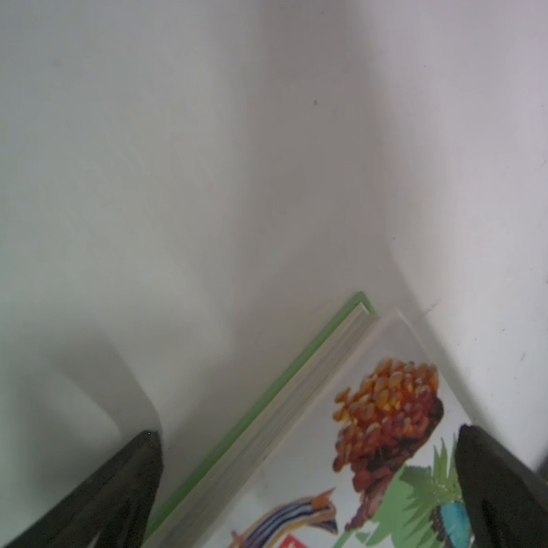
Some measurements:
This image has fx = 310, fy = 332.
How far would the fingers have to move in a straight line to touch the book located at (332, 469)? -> 0.009 meters
